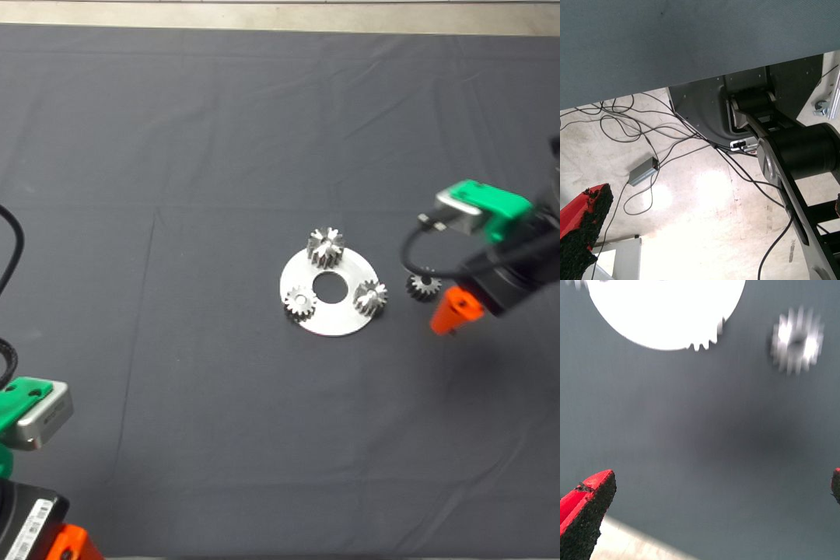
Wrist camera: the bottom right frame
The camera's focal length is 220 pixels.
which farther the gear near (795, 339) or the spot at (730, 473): The spot at (730, 473).
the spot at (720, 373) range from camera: 20.2 centimeters.
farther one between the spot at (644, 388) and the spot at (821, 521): The spot at (821, 521).
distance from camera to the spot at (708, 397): 20.8 centimeters.
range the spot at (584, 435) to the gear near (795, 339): 20.9 centimeters.
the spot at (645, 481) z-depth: 23.1 centimeters.
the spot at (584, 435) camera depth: 21.2 centimeters.
